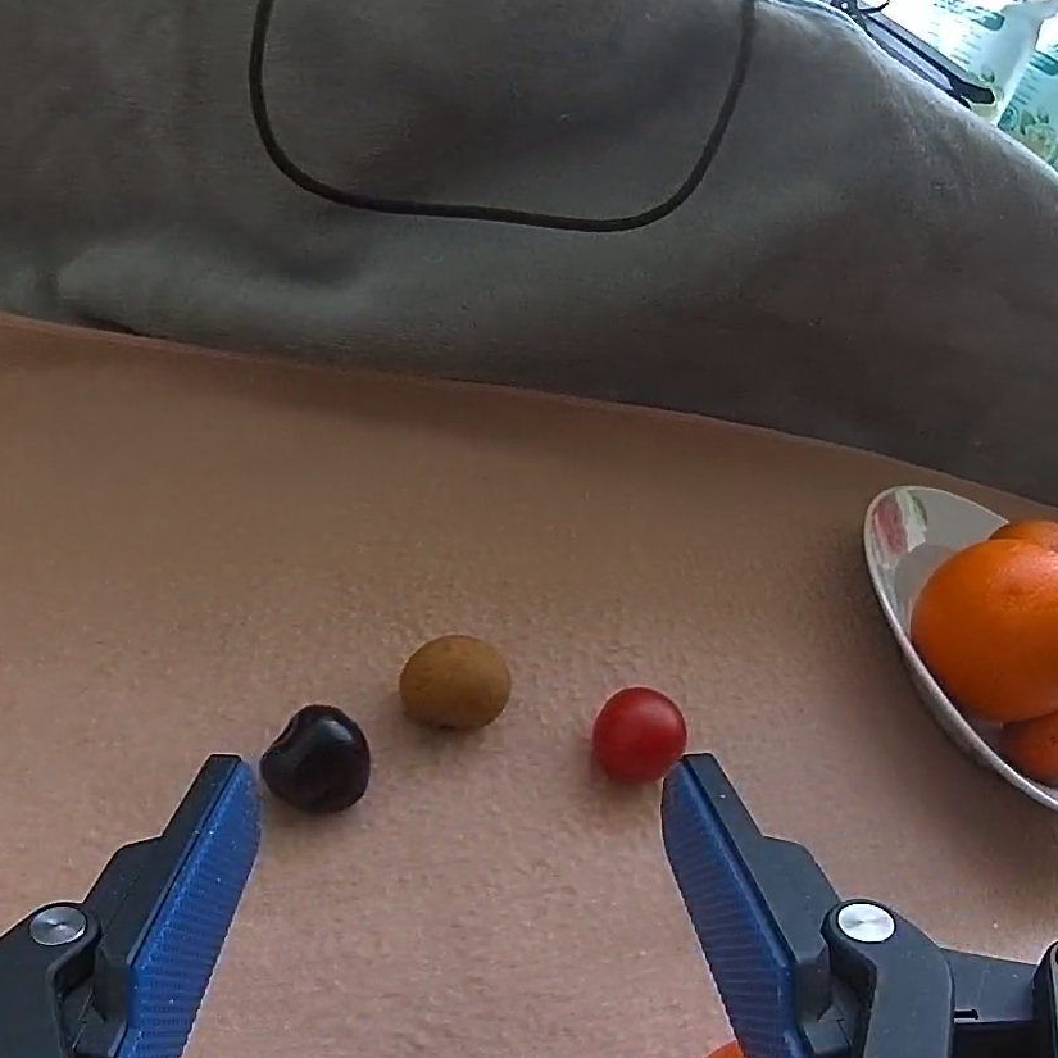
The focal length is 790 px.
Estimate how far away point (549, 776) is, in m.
0.20
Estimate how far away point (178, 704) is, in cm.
18.7
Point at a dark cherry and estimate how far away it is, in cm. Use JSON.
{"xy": [317, 758], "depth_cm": 17.1}
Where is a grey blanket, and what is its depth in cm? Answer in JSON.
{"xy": [414, 95], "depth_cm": 21.9}
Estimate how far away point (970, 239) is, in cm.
26.4
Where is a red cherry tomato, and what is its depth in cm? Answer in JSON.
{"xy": [640, 734], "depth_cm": 19.8}
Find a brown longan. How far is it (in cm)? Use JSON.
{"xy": [455, 681], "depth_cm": 19.5}
